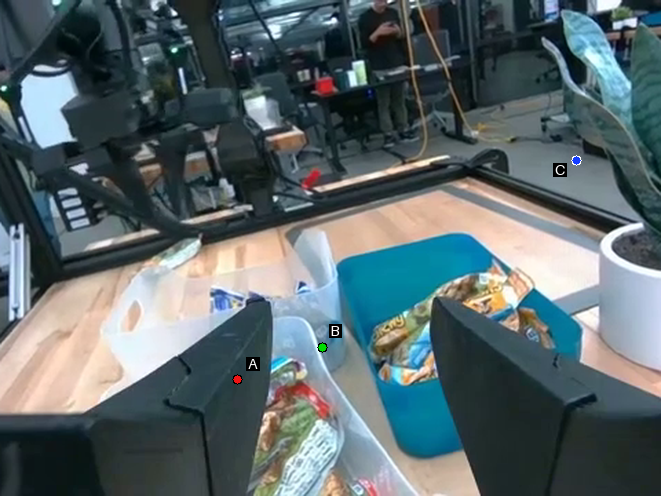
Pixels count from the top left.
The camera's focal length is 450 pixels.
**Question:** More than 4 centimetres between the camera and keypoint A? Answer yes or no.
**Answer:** yes

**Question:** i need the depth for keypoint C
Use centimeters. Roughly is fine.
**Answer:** 313 centimetres

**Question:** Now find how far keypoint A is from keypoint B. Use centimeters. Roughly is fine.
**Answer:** 31 centimetres

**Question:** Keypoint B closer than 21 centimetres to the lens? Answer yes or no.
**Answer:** no

